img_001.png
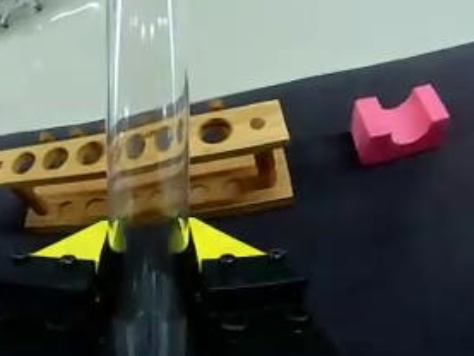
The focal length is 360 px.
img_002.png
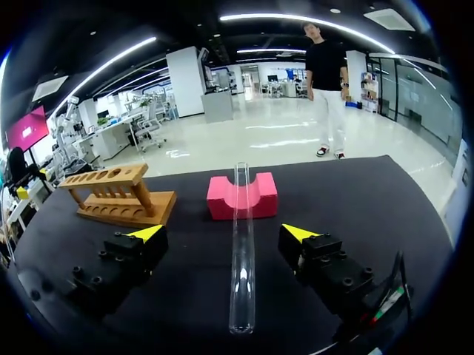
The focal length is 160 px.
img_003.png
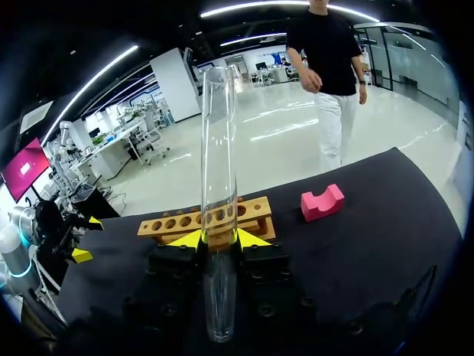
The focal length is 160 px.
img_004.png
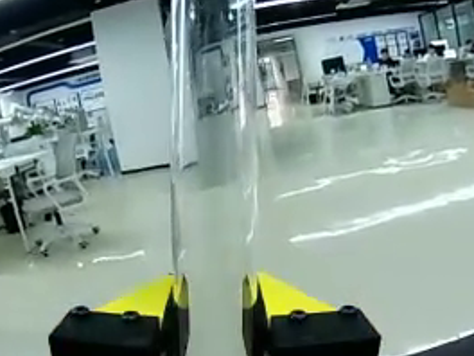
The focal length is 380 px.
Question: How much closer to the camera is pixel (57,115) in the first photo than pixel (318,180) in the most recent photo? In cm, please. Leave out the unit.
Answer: 183.6

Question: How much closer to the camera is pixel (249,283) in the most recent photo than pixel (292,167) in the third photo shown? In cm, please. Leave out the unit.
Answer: 159.8

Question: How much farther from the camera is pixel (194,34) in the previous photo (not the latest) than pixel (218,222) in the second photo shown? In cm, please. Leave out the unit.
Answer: 270.2

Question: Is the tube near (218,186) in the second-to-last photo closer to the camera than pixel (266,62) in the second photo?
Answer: yes

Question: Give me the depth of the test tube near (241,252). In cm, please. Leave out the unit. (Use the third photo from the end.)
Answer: 14.4

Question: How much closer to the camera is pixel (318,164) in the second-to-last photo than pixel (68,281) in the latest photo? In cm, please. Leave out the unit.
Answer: 68.3

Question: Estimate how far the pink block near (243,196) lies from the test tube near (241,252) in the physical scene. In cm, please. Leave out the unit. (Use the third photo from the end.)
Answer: 6.9

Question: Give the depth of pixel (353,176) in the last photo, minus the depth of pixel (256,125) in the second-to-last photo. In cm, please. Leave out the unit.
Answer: 54.9

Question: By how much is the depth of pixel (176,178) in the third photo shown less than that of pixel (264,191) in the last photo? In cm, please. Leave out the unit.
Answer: 128.6

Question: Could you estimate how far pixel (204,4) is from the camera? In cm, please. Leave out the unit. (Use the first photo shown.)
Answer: 198.8

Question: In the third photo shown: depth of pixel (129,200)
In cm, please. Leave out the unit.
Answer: 197.2

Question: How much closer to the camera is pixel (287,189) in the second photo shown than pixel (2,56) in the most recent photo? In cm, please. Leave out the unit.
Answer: 466.6

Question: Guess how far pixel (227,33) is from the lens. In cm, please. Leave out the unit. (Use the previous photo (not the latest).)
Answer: 363.4

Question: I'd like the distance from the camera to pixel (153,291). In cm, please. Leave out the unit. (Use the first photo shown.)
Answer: 9.3

